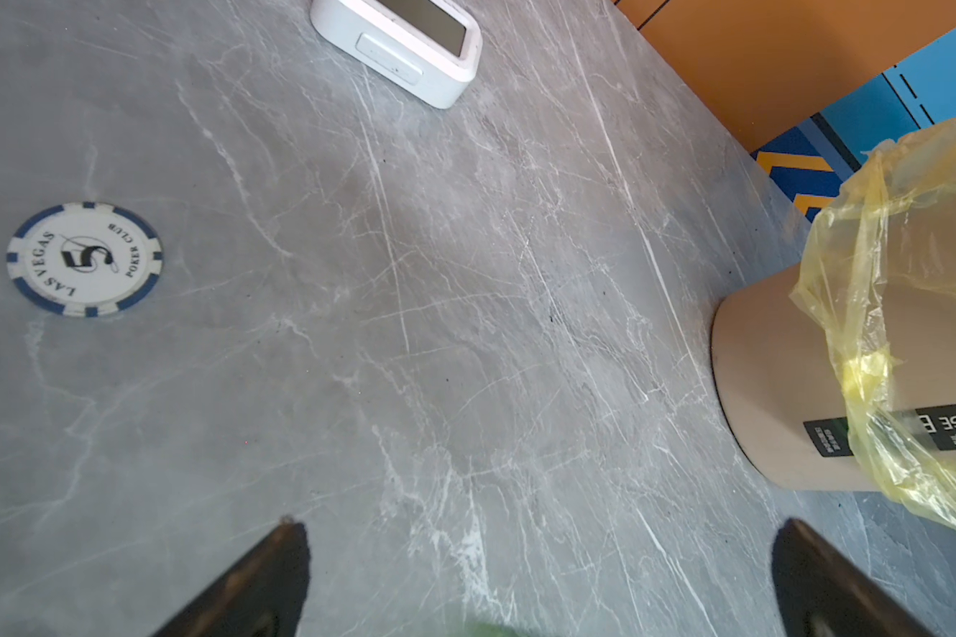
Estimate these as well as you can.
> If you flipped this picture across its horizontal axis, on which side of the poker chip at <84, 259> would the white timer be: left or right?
right
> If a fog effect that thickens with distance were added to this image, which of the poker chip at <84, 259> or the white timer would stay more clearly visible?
the poker chip
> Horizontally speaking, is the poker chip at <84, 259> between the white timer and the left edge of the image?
yes
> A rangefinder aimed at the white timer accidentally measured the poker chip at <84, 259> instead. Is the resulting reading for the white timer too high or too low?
too low
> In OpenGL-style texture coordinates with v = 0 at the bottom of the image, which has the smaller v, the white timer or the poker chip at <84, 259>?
the poker chip
